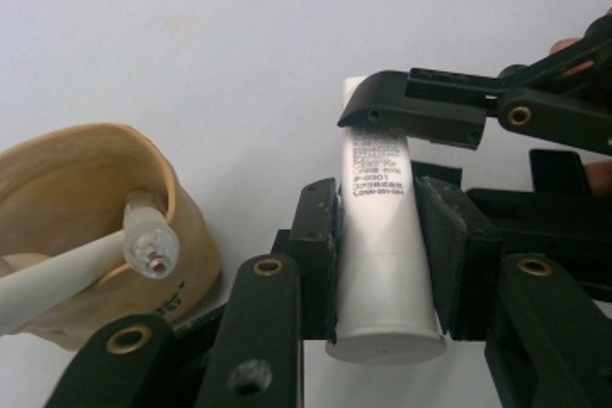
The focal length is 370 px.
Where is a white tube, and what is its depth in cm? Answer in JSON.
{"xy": [17, 296], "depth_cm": 8.9}
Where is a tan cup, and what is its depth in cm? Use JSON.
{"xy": [58, 182], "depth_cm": 15.1}
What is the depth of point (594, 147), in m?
0.100
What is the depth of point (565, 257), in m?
0.122
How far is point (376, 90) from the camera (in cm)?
11.0
